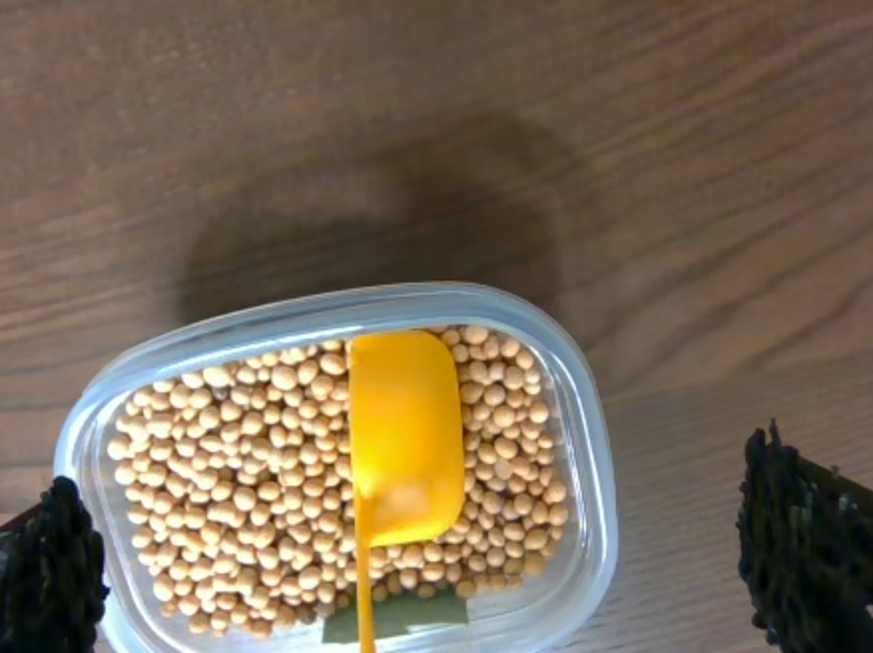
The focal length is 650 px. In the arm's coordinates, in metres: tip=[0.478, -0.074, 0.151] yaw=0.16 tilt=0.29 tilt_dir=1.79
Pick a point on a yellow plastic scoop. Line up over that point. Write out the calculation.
Yellow plastic scoop: pixel (403, 385)
Where the gripper would land: (401, 369)
Error right in the picture ≈ 0.000 m
Error up in the picture ≈ -0.005 m
Picture right, in the arm's axes = (cos(yaw), sin(yaw)) = (cos(0.16), sin(0.16)) = (0.987, 0.159)
Picture up, in the arm's axes = (-sin(yaw), cos(yaw)) = (-0.159, 0.987)
Move = error right × picture right + error up × picture up = 0.000 × (0.987, 0.159) + (-0.005) × (-0.159, 0.987) = (0.001, -0.005) m
Goal = tip + move = (0.478, -0.074) + (0.001, -0.005) = (0.479, -0.079) m
Distance to move = √(0.001² + (-0.005)²) = 0.005 m
Already lined up (within 0.02 m)? 0.005 < 0.02, so yes
